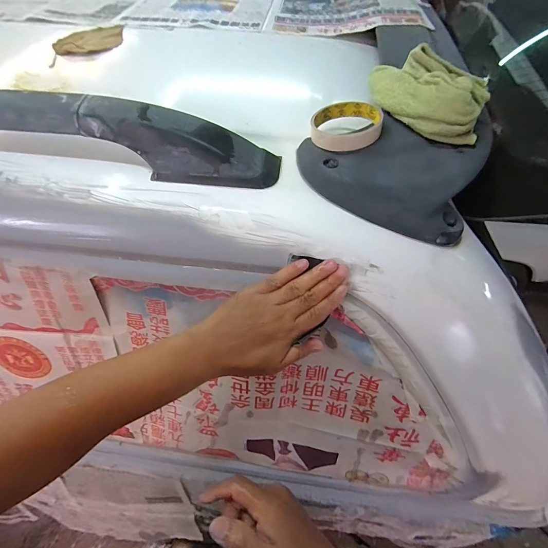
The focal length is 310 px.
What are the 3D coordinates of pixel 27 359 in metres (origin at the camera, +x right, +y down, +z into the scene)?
(-0.405, 0.140, 0.502)

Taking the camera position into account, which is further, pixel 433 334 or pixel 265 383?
pixel 265 383

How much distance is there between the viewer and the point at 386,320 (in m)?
0.372

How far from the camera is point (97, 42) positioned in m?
0.570

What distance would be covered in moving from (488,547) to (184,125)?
8.476ft

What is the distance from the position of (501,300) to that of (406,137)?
0.732ft

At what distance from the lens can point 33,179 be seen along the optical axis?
377 millimetres

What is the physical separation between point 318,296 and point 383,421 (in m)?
0.262

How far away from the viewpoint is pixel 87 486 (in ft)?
2.468

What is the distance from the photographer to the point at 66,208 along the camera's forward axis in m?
0.373

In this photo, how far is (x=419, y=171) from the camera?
0.333 metres

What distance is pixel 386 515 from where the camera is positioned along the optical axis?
633 mm

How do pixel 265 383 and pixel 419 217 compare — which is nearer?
pixel 419 217

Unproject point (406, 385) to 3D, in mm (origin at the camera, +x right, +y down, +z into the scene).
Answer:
(182, 154, 420)

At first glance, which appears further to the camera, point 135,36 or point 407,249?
point 135,36

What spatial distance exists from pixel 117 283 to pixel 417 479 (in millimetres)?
598

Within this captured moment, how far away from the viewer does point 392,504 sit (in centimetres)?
61.3

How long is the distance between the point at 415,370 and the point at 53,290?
502 mm

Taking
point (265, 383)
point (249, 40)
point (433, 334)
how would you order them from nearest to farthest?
point (433, 334), point (265, 383), point (249, 40)

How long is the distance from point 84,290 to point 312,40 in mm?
584

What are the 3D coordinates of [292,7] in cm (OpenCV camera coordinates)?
(4.3, -61.5, 70.5)

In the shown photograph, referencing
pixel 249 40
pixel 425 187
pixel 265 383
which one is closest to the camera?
pixel 425 187

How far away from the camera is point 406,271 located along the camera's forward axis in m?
0.342
